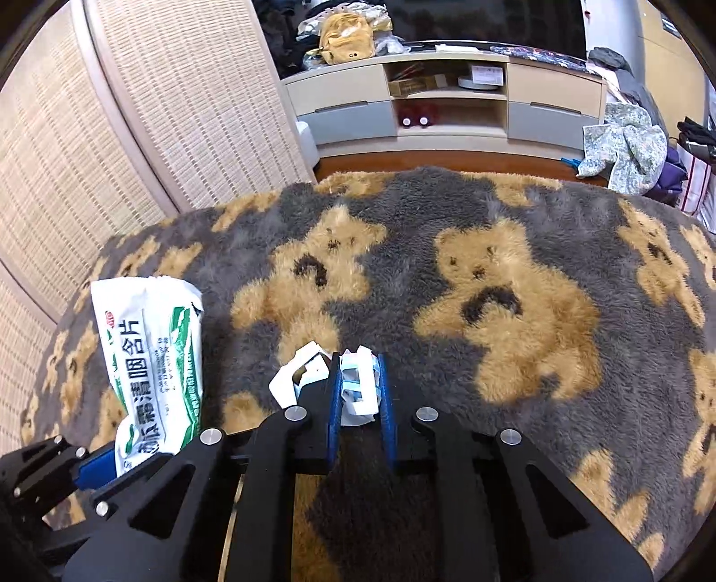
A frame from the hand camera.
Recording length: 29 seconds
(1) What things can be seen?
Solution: A bear-patterned blanket, a white and green packet, a crumpled white item, black grippers, a TV cabinet and piles of clothes.
(2) At what distance from the camera does the blanket at pixel (492, 291) appear?
Solution: ~14.3 cm
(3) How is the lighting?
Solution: The room is evenly and fairly brightly lit.
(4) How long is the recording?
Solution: 29 seconds
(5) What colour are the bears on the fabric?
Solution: Tan or golden brown
